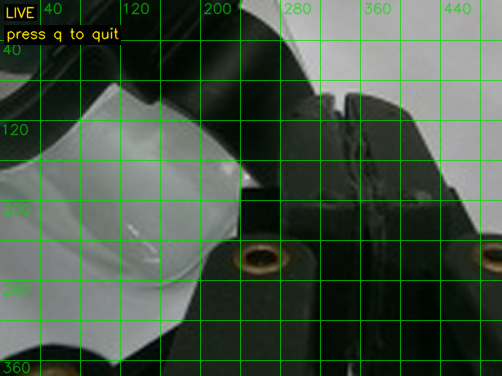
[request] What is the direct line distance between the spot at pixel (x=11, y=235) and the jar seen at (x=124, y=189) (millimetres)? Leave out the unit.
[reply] 36
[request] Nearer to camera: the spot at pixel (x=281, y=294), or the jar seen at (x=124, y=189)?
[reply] spot at pixel (x=281, y=294)
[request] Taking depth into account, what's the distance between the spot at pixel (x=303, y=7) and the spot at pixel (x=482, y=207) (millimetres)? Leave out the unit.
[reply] 84
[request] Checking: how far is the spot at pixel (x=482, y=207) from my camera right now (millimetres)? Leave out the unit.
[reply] 154
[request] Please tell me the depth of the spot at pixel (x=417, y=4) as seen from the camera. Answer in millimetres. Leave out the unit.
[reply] 186
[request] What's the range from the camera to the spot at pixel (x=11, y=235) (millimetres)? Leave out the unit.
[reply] 194
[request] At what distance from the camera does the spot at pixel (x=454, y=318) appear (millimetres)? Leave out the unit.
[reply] 68
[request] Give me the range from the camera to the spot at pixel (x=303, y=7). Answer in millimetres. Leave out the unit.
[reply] 199
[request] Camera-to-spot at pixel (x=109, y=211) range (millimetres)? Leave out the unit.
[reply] 187
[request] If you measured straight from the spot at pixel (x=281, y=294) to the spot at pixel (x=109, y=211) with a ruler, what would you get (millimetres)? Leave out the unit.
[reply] 129
